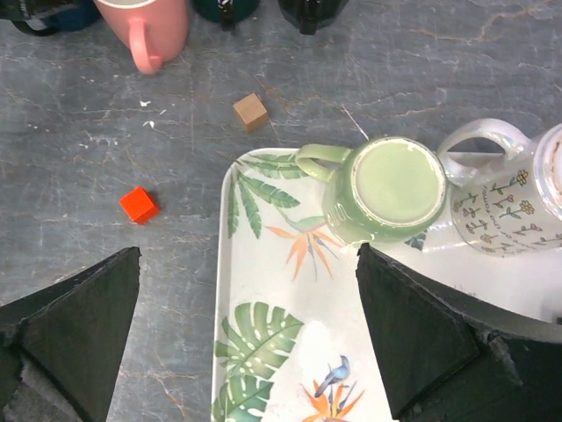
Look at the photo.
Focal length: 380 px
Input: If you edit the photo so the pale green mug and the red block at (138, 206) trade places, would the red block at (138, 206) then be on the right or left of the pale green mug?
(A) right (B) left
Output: (A) right
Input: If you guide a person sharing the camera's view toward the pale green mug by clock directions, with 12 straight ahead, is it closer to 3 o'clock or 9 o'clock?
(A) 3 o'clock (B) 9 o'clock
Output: (A) 3 o'clock
